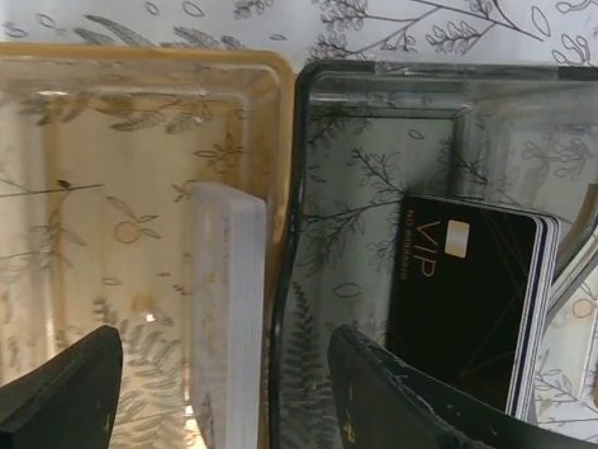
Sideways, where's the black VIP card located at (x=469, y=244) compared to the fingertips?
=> Right 0.075 m
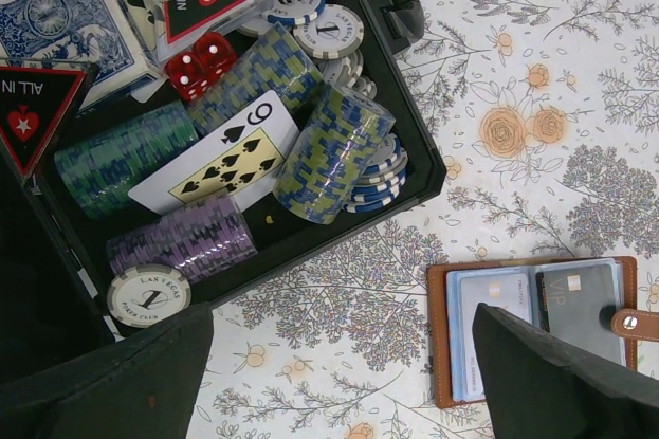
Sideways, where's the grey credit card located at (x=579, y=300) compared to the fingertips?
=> Right 0.169 m
